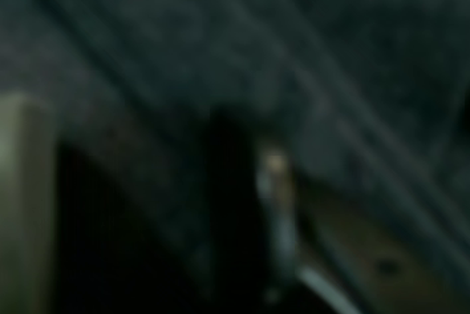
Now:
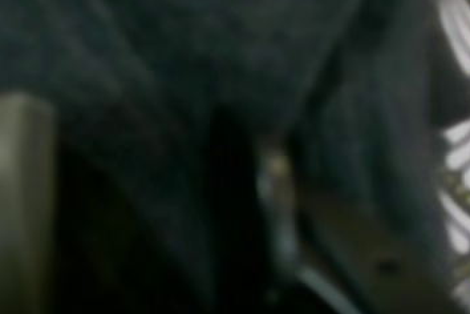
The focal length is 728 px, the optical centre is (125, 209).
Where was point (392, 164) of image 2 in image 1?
out of view
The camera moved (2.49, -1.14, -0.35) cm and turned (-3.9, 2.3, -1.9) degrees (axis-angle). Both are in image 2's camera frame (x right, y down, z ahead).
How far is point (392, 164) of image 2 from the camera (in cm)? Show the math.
Match in image 1: out of view, so can't triangulate
Depth ~ 11.2 cm
